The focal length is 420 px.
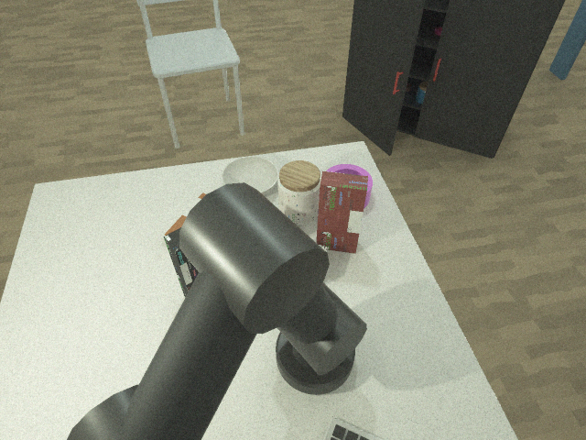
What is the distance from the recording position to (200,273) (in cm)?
38.8

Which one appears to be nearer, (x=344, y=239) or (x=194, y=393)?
(x=194, y=393)

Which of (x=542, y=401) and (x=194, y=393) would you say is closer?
(x=194, y=393)

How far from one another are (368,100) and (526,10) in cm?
81.3

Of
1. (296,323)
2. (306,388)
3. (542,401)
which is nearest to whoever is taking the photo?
(296,323)

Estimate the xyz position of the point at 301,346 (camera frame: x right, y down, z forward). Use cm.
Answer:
(1.2, 17.4, 58.4)

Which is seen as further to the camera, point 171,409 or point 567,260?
point 567,260

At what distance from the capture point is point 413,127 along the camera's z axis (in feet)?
8.250

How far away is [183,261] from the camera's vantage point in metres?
0.661

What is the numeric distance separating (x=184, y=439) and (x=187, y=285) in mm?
357

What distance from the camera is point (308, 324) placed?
0.500m

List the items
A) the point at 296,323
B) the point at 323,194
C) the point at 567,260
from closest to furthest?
the point at 296,323 < the point at 323,194 < the point at 567,260

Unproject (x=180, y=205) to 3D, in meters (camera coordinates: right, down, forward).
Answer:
(-0.249, -0.032, 0.941)

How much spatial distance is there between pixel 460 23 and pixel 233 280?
2041 millimetres

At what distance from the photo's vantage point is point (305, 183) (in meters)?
0.826

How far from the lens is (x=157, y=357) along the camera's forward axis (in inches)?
14.81

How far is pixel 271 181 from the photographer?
0.975m

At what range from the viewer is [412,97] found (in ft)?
7.928

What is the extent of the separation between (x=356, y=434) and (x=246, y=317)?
37.1 centimetres

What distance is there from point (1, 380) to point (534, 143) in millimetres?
2648

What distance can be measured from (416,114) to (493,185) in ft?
2.260

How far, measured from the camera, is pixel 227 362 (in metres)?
0.369

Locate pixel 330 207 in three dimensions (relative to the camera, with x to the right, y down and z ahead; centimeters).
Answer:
(6.7, -2.2, 76.6)
